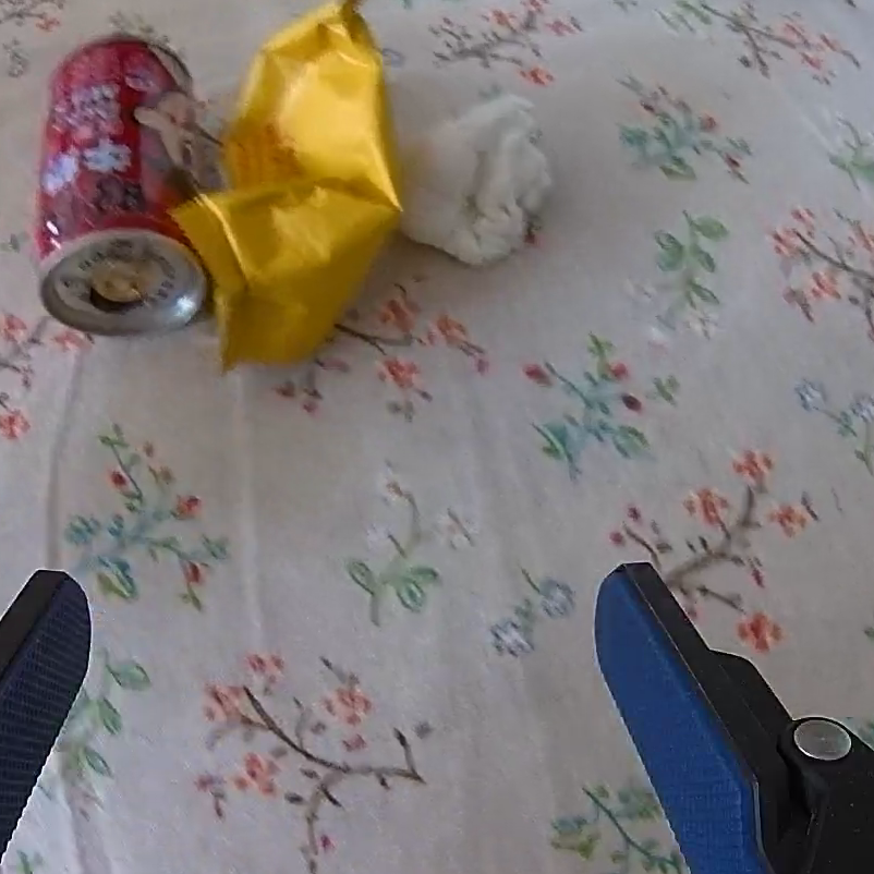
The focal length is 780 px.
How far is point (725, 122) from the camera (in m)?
0.246
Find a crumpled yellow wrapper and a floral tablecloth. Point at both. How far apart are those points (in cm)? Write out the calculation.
Crumpled yellow wrapper: at (311, 197), depth ≈ 19.5 cm
Floral tablecloth: at (458, 492), depth ≈ 19.5 cm
Offset across the image ≈ 8.3 cm
Depth offset = 19.5 - 19.5 = 0.0 cm
Total distance = √(offset across the image² + depth offset²) = √(8.3² + 0.0²) = 8.3 cm
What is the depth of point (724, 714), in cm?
7.2
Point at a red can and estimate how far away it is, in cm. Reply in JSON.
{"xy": [114, 186], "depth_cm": 19.7}
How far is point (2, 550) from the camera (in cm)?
20.0
